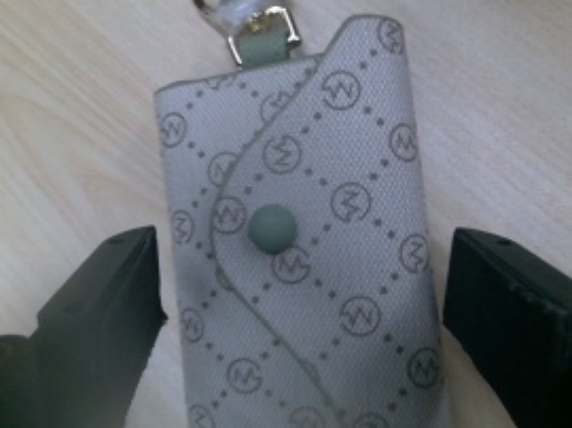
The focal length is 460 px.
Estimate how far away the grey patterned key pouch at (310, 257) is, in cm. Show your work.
Physical size ≈ 5.9 cm
Edges: (177, 271), (425, 245)
Apparent size = √((425 - 177)² + (271 - 245)²) = 249 px
Depth = focal length · physical size / apparent size = 460 · 5.9 / 249 = 10.9 cm
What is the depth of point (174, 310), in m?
0.14
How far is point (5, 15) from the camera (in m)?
0.15
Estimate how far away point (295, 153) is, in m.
0.10
